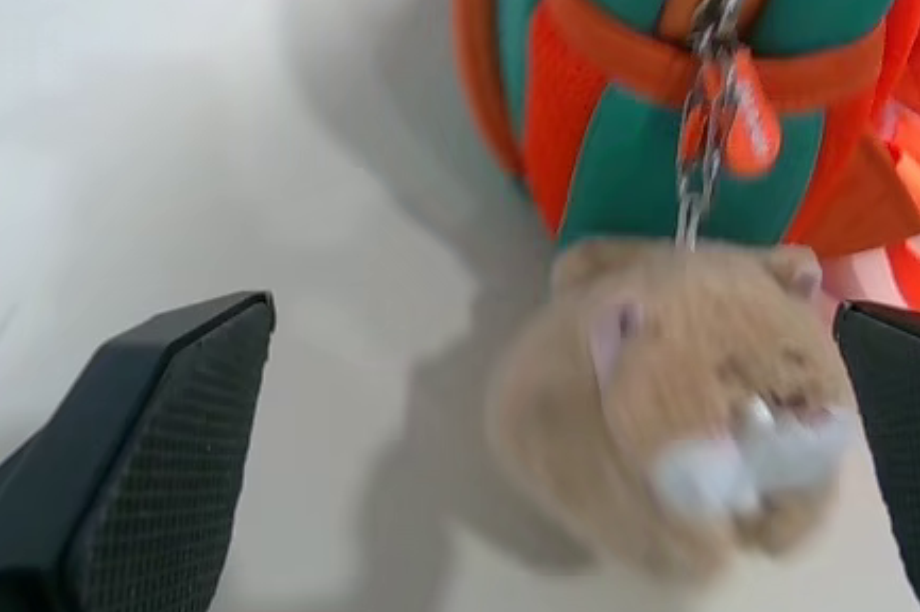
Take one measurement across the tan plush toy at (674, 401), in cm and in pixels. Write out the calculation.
Real size ≈ 5.8 cm
Edges: (665, 577), (682, 246)
Apparent size = sqrt((682 - 665)^2 + (577 - 246)^2) = 331 px
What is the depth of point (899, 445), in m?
0.091
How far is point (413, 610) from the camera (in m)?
0.173
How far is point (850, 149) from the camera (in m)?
0.162
